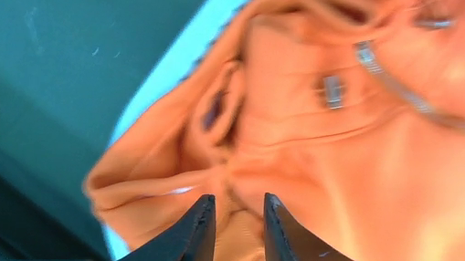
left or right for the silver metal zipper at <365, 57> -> right
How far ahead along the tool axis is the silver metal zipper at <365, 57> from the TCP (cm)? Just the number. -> 12.9
